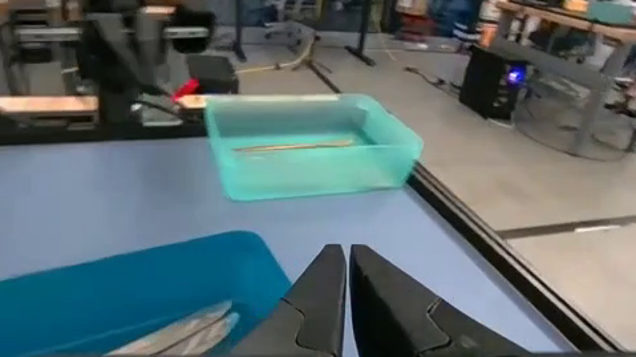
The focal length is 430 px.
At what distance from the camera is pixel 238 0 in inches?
172.10

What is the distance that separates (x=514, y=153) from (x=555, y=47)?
3.713 ft

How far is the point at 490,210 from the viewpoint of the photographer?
7.477 ft

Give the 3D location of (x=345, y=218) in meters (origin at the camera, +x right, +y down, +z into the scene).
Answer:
(0.032, 0.046, 0.503)

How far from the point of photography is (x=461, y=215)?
504 mm

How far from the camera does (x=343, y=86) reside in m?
3.92

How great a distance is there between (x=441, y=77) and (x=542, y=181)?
1.94 meters

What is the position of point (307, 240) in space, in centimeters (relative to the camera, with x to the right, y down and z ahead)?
(-1.1, 6.6, 45.6)

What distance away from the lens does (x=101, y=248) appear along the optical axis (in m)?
0.41

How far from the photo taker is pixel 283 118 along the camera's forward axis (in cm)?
67.6

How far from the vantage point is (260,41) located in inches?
183.96

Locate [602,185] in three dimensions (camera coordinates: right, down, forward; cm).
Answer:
(175.9, 4.2, 267.3)

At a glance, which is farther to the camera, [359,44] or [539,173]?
[359,44]

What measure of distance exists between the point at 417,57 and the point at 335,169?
4.71 meters

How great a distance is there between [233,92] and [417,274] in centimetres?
179.7

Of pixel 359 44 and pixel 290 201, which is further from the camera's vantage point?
pixel 359 44

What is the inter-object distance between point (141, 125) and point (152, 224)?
22.0 cm

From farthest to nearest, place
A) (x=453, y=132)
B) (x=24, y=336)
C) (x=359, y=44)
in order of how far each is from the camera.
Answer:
(x=359, y=44), (x=453, y=132), (x=24, y=336)

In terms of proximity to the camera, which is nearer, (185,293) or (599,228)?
(185,293)

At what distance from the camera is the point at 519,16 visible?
11.888 feet

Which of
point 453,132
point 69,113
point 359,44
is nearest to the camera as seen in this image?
point 69,113

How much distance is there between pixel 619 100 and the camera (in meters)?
3.21

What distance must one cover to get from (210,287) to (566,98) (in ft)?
12.24
